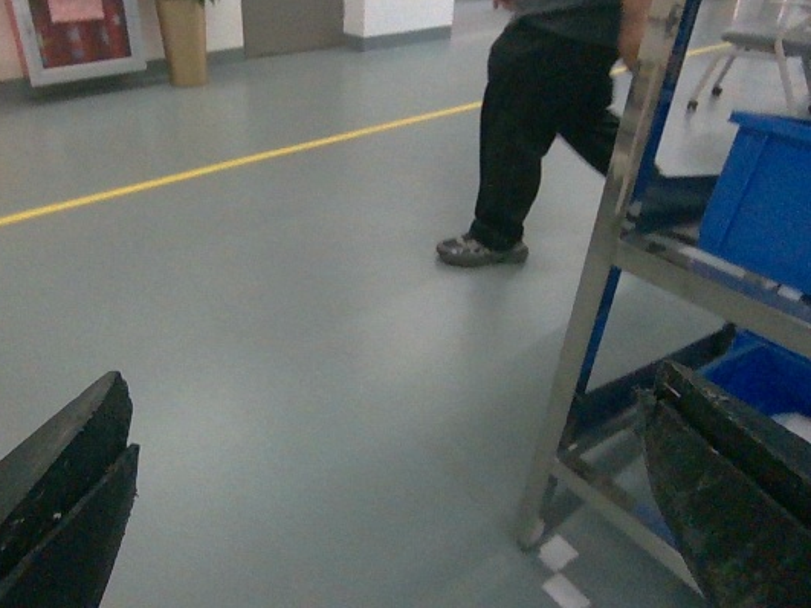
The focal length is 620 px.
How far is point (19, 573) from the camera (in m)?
0.070
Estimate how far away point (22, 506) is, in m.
0.070
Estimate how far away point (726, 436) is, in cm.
8.4
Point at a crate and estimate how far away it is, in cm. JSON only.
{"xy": [755, 226], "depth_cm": 72.3}
